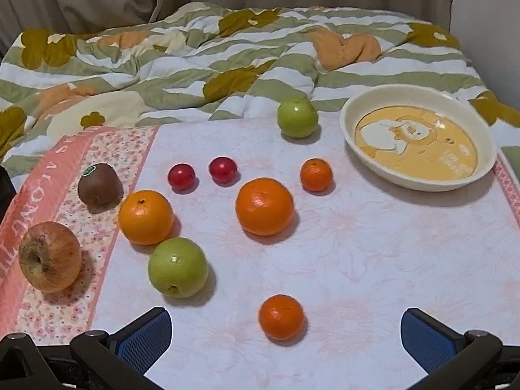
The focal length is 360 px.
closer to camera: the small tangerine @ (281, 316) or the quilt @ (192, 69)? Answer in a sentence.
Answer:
The small tangerine is in front.
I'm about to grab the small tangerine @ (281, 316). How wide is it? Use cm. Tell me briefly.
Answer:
4 cm, roughly.
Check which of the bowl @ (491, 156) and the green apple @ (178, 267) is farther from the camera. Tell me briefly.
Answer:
The bowl.
